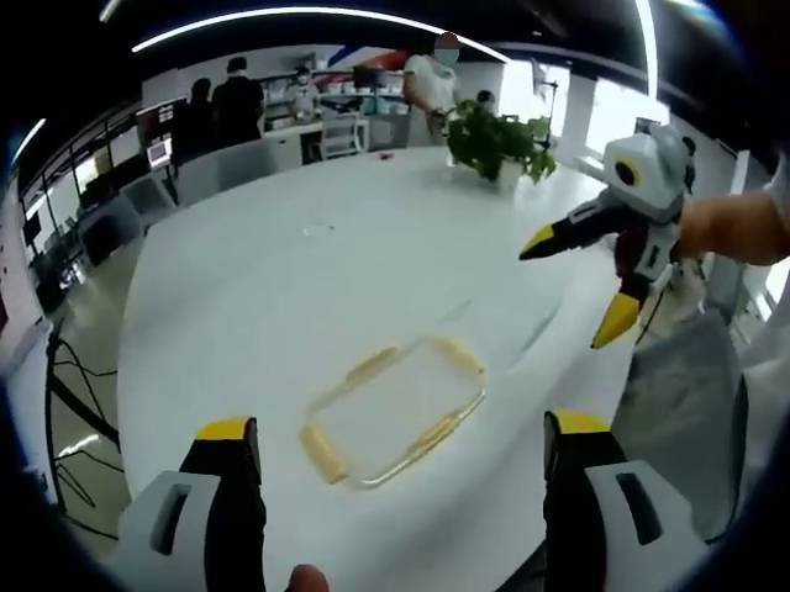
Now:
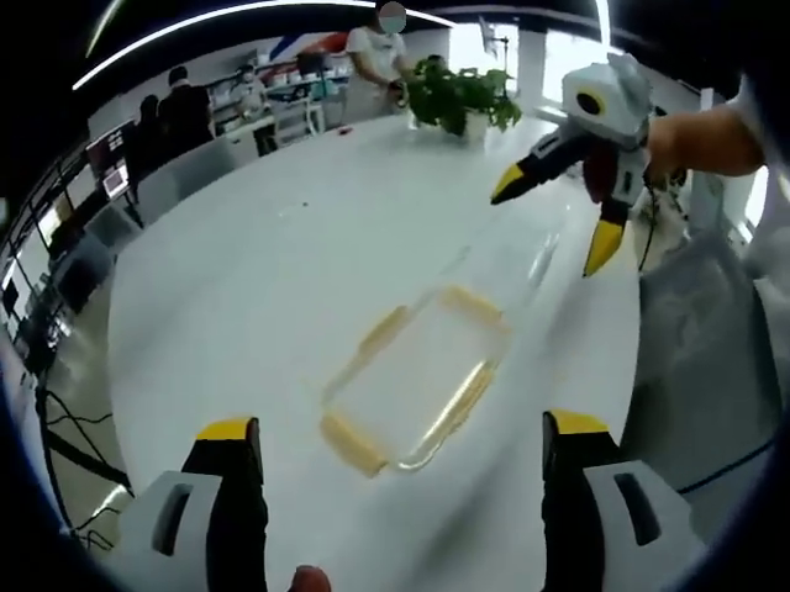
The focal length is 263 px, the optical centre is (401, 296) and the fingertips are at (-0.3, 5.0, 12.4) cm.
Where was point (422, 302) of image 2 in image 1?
[413, 346]
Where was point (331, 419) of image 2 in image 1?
[309, 430]
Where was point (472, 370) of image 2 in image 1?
[441, 415]
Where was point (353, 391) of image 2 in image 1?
[334, 410]
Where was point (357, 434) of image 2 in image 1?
[327, 446]
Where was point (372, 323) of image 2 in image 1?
[363, 357]
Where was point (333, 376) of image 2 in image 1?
[318, 396]
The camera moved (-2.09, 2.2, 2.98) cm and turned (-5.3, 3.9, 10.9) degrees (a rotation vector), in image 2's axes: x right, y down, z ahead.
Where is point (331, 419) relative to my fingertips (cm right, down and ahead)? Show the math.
Same point in image 1: (309, 430)
Lens distortion: too large to triangulate
Depth ≈ 20.4 cm
Right of the camera ≈ -6.1 cm
Down from the camera ≈ 10.7 cm
Offset = (right, down, depth) - fingertips = (-6.1, 10.7, 20.4) - (-0.3, 5.0, 12.4) = (-5.8, 5.7, 8.0) cm
Between the fingers? no
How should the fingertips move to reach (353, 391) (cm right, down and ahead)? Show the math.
Same point in image 1: (334, 410)
Lens distortion: too large to triangulate
Depth ≈ 22.2 cm
Right of the camera ≈ -4.3 cm
Down from the camera ≈ 8.5 cm
Offset = (right, down, depth) - fingertips = (-4.3, 8.5, 22.2) - (-0.3, 5.0, 12.4) = (-4.0, 3.5, 9.8) cm
Between the fingers? no
